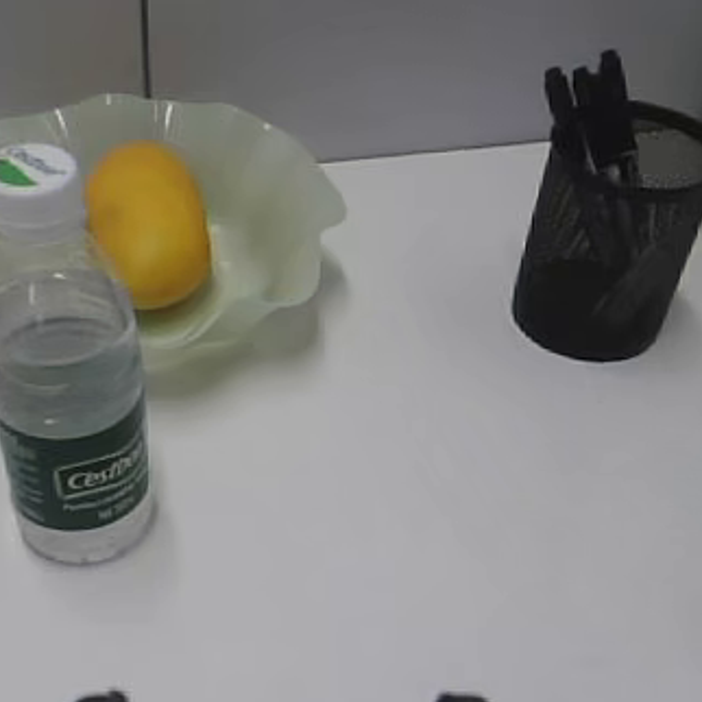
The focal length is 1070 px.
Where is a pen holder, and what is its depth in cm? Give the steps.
Position in the image: (615, 249)
Endpoints: (556, 352), (658, 106)
Size in pixels = √((658 − 556)² + (352 − 106)²) = 266 px
Physical size ≈ 12.0 cm
Distance from the camera = focal length × physical size / size in pixels = 1070 × 12.0 / 266 = 48.3 cm
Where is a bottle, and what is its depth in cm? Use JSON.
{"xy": [64, 371], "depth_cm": 34.8}
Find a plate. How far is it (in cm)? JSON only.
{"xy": [288, 208], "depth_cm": 53.9}
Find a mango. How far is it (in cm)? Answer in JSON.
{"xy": [149, 219], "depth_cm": 51.0}
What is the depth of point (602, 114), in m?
0.484
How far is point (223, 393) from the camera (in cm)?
49.7
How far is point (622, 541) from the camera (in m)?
0.437
